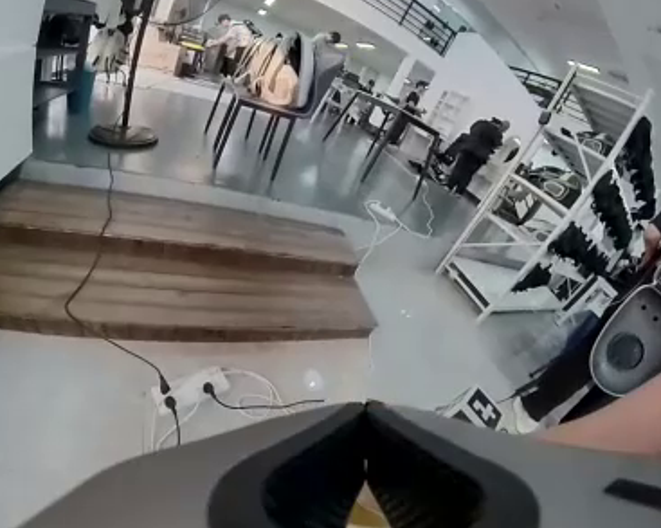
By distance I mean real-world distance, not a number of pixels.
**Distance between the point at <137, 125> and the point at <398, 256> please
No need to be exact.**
Best guess: 207 centimetres.

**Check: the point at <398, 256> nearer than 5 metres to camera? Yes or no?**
yes

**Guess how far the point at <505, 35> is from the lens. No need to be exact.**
I'd estimate 462 centimetres.

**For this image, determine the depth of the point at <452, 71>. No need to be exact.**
I'd say 491 centimetres.

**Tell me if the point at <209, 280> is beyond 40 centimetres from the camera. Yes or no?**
yes

